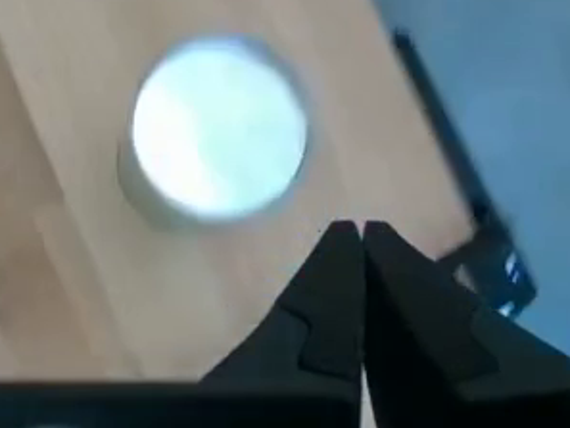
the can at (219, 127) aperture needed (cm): 7
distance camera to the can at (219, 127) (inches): 9
